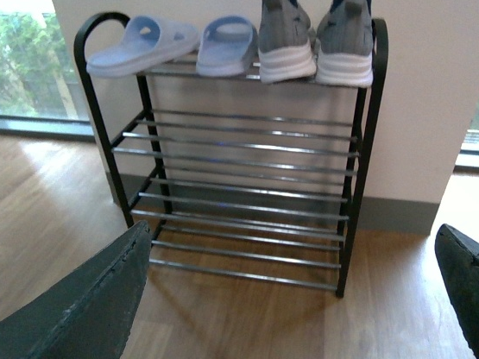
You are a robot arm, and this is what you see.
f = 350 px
Tell me the actual length of the slipper seen at (153, 40). Report lengths in mm. about 182 millimetres
When you look at this picture and think about how far things are from the camera, which would you say is nearer, the slipper seen at (153, 40) or the shoe seen at (344, 31)? the shoe
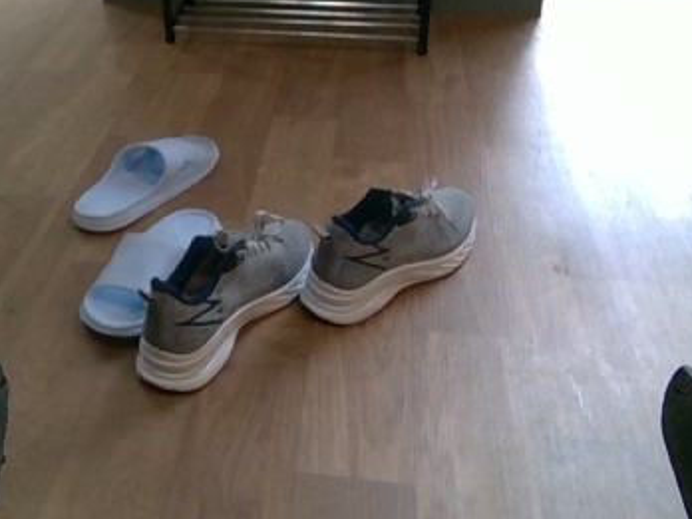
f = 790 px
Tell me the actual length of the shoe seen at (233, 279). Report lengths in mm. about 236 millimetres
When you look at this picture and think about how far things are from the camera, which would you say is nearer, the slipper seen at (148, 172) or the shoe seen at (233, 279)? the shoe
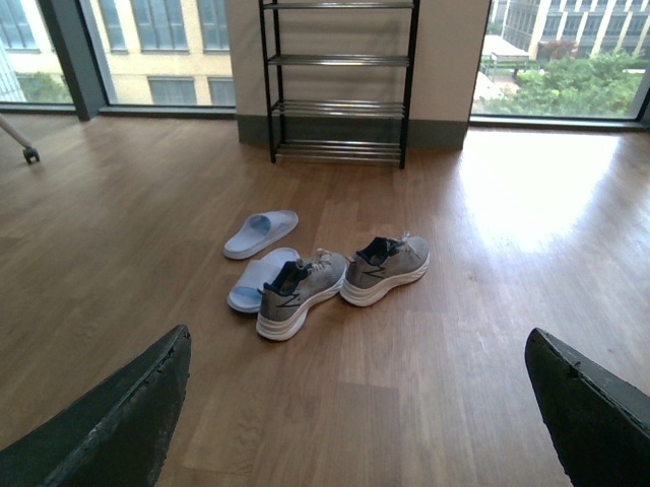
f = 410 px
When you look at this picture and think about how far things are from the camera, which would you say is nearer, the rack or the slipper seen at (262, 228)? the slipper
